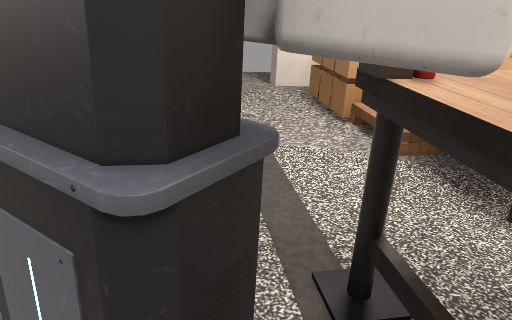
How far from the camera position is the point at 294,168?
2.65 metres

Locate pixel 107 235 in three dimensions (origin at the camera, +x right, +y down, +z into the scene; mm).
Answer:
(-102, 52, 276)

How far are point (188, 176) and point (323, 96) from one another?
4005mm

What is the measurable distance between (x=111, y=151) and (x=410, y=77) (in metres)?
1.02

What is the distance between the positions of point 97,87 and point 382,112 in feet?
3.36

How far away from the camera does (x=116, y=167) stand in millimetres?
284

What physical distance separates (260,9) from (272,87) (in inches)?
182.70

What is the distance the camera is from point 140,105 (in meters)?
0.27

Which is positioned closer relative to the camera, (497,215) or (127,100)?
(127,100)

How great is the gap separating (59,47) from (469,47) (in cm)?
26.3

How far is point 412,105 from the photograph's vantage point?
0.98m

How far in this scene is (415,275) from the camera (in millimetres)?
1195

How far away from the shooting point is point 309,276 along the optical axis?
5.322ft

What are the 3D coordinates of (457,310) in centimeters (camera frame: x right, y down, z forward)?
(74.8, 55.9, 149.6)

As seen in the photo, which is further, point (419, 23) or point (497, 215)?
point (497, 215)

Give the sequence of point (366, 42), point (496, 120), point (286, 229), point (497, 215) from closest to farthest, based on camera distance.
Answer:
point (366, 42)
point (496, 120)
point (286, 229)
point (497, 215)

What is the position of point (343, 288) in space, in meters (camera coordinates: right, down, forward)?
(0.333, 0.489, 1.532)

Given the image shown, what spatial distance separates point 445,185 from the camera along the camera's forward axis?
2.52 meters

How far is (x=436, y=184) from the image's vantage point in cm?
253.1

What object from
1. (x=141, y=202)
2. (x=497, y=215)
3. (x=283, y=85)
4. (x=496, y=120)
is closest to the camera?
(x=141, y=202)

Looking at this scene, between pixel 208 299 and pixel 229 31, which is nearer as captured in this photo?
pixel 229 31

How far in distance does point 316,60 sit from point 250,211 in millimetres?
4177

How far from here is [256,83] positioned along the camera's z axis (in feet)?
16.79
